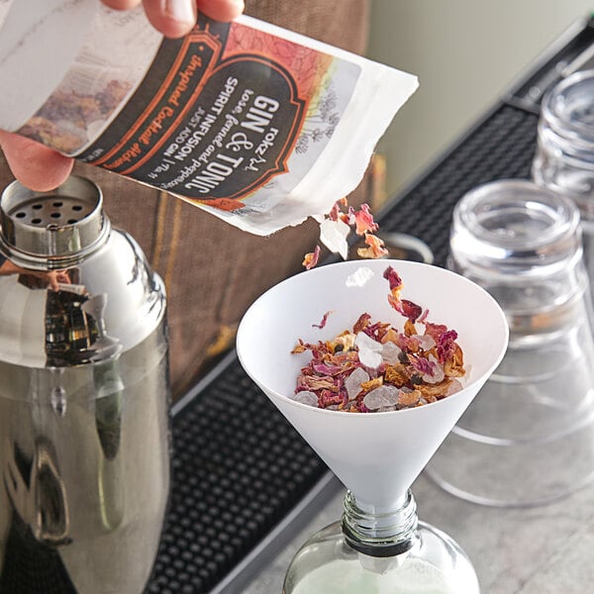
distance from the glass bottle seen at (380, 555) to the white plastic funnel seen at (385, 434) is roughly 7.0 cm
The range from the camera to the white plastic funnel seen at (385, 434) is 62.2 cm.
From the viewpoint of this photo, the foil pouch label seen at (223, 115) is 63.9 cm away.
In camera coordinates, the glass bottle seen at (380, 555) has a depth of 67.4 cm.
